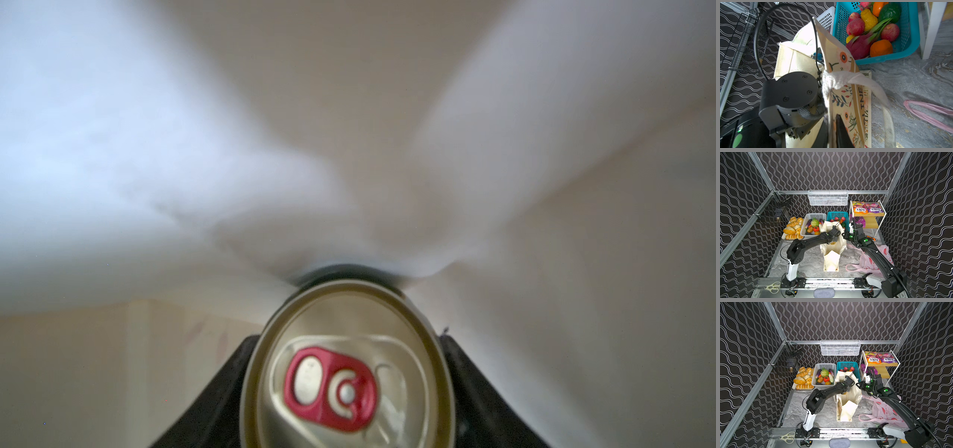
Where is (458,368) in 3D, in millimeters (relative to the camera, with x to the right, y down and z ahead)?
(37, 51, 86)

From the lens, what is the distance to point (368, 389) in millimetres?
75

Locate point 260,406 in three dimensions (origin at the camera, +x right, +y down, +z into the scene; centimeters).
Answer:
(-2.7, 5.3, 7.3)

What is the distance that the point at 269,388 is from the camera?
7.4 centimetres

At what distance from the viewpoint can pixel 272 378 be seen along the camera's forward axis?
2.93 inches

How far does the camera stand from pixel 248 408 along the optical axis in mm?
73

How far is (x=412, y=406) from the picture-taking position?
2.94 inches

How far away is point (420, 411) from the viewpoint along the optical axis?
0.244ft

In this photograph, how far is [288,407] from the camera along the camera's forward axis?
73 mm

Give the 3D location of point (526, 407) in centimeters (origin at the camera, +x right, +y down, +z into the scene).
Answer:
(10.8, 11.5, 15.5)

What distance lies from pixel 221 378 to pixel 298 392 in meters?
0.022

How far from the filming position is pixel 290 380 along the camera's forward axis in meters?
0.074

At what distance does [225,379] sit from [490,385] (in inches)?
3.11

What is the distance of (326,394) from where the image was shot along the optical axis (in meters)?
0.074
